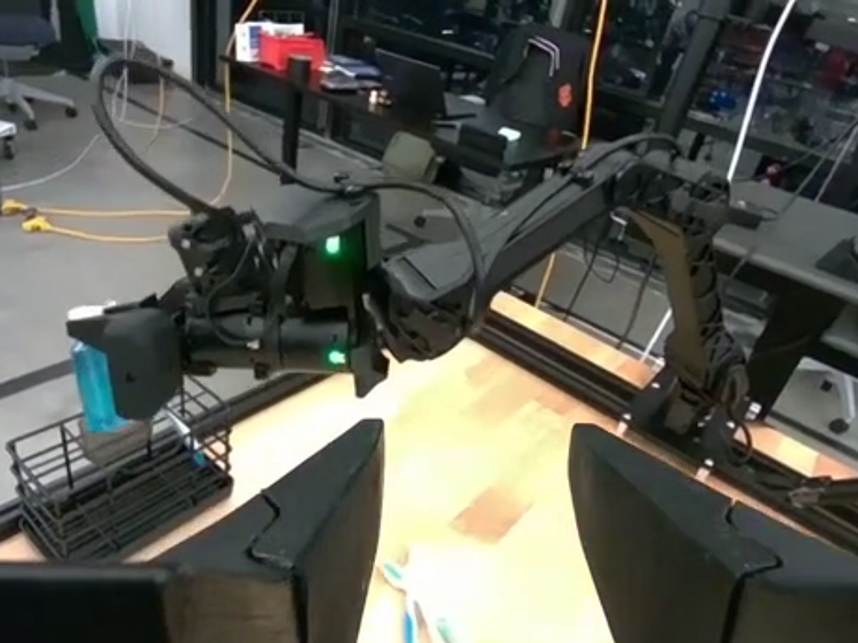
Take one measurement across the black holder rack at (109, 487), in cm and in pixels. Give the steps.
Actual span: about 18.8 cm
Edge pixels: (20, 511), (230, 446)
Span in the image = sqrt((230 - 20)^2 + (511 - 446)^2) = 220 px
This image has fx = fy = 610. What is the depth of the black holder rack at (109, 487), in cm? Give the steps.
Distance = focal length * actual span / span in the image = 610 * 18.8 / 220 = 52.1 cm
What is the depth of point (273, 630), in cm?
5.2
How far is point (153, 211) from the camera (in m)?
3.010
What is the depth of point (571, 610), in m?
0.533
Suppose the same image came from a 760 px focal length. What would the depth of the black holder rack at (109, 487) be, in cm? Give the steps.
Distance = focal length * actual span / span in the image = 760 * 18.8 / 220 = 64.9 cm
